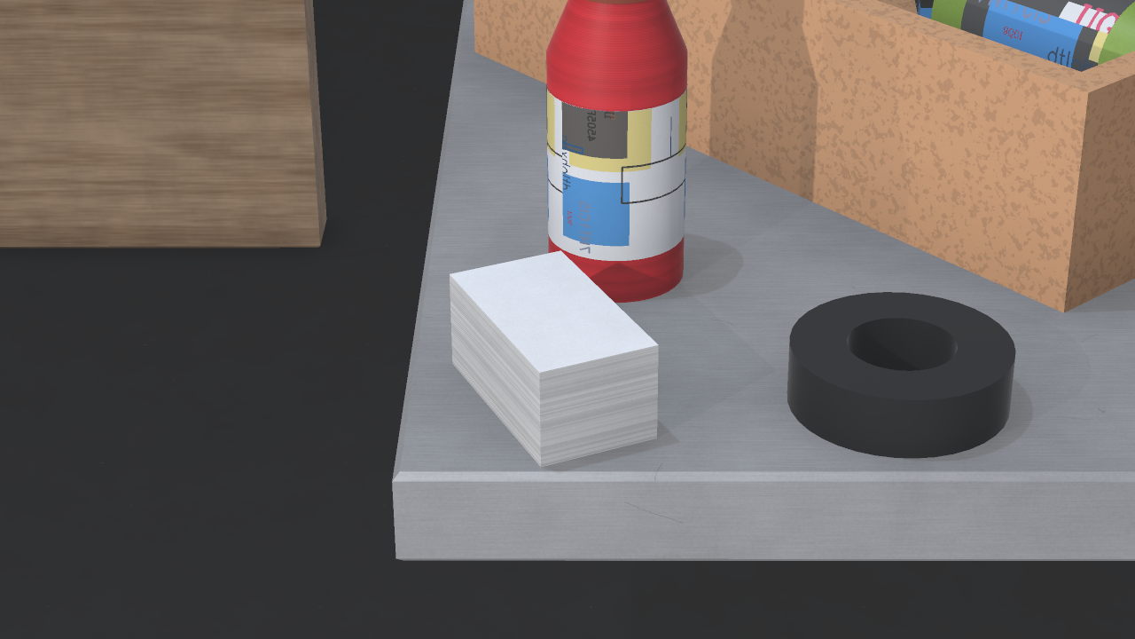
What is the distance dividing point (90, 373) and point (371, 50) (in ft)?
3.15

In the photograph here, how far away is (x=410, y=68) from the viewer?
3133mm

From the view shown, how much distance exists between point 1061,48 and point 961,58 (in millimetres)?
129

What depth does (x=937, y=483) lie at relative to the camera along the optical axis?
0.63 m

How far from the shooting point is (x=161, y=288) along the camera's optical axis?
8.355 feet

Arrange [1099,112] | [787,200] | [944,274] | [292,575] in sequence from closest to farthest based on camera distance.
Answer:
[1099,112]
[944,274]
[787,200]
[292,575]

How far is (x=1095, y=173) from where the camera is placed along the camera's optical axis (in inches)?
27.25

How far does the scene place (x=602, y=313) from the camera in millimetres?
646

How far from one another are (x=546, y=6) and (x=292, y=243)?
5.885ft

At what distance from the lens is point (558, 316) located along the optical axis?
64.4 cm

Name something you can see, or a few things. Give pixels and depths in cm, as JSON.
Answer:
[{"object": "block", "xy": [554, 358], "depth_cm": 62.3}]

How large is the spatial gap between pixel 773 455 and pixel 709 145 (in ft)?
0.68

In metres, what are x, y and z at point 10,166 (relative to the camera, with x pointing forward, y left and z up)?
(2.587, 0.644, 0.177)

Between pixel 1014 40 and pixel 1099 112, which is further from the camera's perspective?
pixel 1014 40

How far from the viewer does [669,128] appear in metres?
0.70

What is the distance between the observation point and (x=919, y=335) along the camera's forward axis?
2.190 ft

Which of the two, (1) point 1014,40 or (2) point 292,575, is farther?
(2) point 292,575

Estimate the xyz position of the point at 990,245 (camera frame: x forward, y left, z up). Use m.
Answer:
(0.724, -0.137, 0.024)
